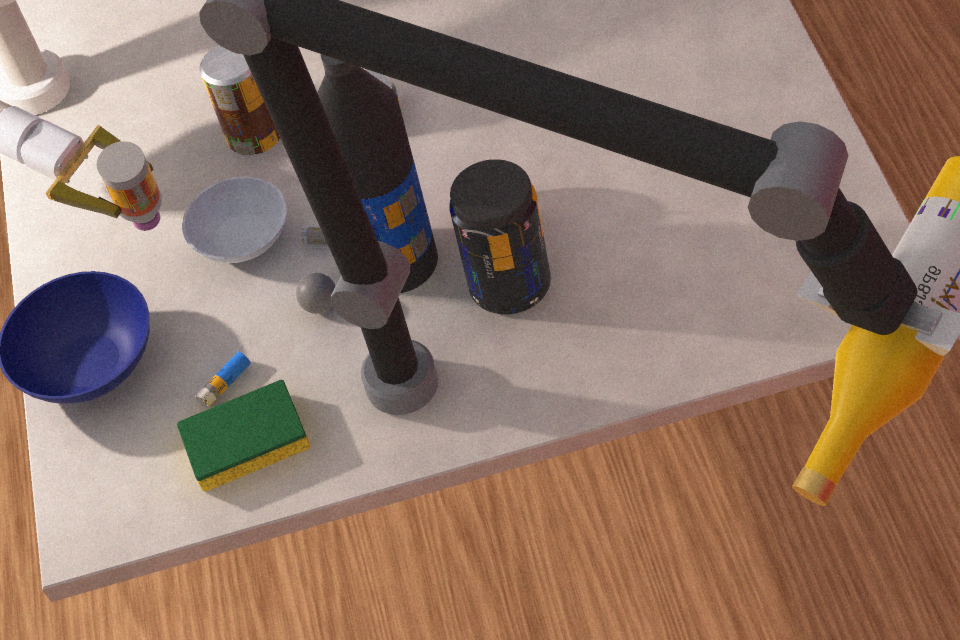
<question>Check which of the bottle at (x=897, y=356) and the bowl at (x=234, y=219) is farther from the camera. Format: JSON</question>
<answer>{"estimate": "bowl"}</answer>
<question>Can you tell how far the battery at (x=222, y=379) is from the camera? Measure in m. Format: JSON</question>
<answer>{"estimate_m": 1.73}</answer>
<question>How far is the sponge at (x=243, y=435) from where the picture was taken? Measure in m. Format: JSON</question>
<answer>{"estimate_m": 1.68}</answer>
